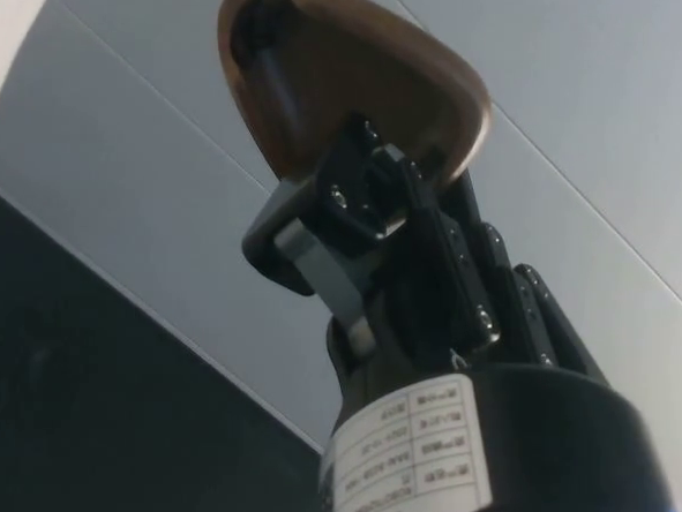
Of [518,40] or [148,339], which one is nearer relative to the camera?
[518,40]

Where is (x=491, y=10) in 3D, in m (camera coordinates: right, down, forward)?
(0.192, -0.314, 0.911)

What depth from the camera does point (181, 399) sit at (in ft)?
3.85

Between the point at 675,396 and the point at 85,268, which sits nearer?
the point at 675,396

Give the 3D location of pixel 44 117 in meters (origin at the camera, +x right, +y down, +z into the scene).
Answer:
(-0.439, -0.206, 1.052)

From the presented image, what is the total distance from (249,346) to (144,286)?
200 mm

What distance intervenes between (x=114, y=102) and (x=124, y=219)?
191 mm

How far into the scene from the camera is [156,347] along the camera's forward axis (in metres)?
1.20

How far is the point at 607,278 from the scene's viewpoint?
102.4cm

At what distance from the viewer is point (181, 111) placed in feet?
3.25

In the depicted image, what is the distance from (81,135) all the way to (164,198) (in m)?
0.15

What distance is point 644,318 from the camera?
1037mm

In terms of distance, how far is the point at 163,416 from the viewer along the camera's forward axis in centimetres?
115.0

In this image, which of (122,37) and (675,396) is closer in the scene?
(122,37)

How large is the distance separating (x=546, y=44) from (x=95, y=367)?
0.84 metres

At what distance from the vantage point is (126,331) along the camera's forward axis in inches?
46.83

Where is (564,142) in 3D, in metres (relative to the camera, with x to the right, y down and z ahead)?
(0.301, -0.153, 0.953)

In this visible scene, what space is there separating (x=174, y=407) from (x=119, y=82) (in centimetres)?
52.5

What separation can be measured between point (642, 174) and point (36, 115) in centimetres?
86.6

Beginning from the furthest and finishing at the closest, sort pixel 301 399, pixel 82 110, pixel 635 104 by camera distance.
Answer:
pixel 301 399, pixel 82 110, pixel 635 104

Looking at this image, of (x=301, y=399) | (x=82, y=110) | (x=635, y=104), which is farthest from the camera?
(x=301, y=399)

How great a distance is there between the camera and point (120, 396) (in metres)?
1.14

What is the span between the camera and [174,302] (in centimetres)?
115.9
